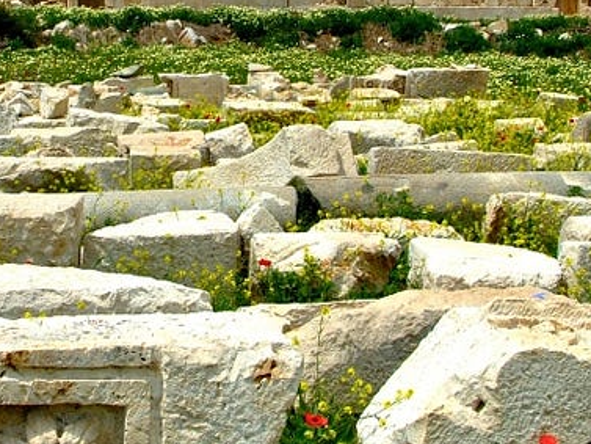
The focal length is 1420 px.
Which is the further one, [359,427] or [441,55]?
[441,55]

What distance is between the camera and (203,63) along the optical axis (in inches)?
770

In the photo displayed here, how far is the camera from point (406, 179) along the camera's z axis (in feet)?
30.2

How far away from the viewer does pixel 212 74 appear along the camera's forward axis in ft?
54.8

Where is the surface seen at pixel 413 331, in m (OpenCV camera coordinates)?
(0.46, 0.43, 5.50)

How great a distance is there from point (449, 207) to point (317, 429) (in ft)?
13.5

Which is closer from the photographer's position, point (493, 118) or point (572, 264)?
point (572, 264)

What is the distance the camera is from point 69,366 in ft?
10.5

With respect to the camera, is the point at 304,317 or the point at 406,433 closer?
the point at 406,433

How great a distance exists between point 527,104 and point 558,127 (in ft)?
6.55

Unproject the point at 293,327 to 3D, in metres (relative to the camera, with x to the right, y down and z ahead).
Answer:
(-0.01, 0.41, 5.59)

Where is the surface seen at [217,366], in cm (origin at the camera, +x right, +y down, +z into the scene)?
(-18, 33, 322)

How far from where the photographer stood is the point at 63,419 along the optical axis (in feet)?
10.6

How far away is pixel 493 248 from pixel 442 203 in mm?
2000

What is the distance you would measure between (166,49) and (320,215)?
13.5 metres

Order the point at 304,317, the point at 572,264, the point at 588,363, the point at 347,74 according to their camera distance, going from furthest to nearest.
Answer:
the point at 347,74, the point at 572,264, the point at 304,317, the point at 588,363

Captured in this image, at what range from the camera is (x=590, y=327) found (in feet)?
15.7

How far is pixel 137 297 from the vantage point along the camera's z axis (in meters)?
5.26

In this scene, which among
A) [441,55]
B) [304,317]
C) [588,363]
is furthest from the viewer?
[441,55]

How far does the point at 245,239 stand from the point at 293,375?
170 inches

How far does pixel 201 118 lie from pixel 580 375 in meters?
9.45

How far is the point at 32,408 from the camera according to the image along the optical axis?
127 inches

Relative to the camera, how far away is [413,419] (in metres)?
4.63
